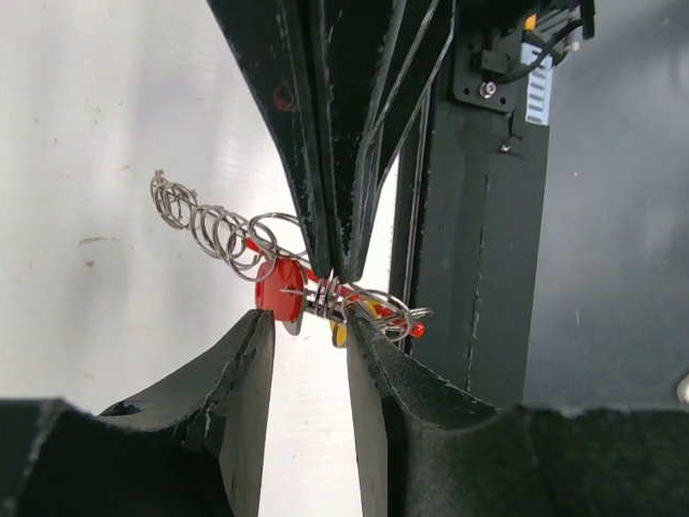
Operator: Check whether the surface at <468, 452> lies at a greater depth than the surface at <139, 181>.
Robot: no
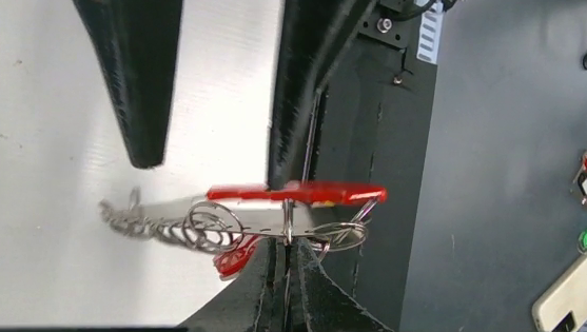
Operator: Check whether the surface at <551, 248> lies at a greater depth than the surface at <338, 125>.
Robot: yes
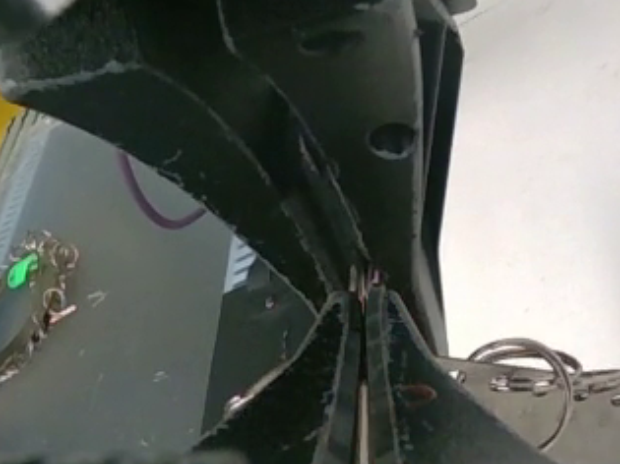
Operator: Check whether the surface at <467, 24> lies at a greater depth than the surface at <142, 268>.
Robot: no
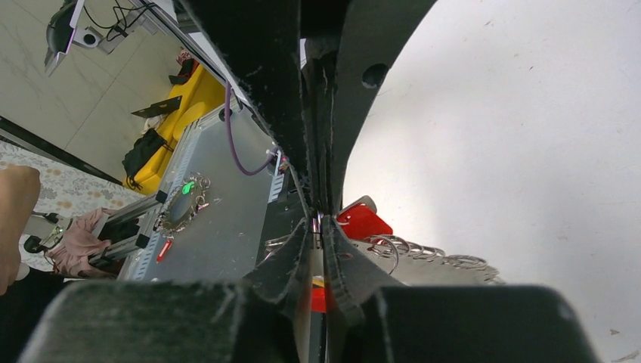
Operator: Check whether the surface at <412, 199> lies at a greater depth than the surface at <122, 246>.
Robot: no
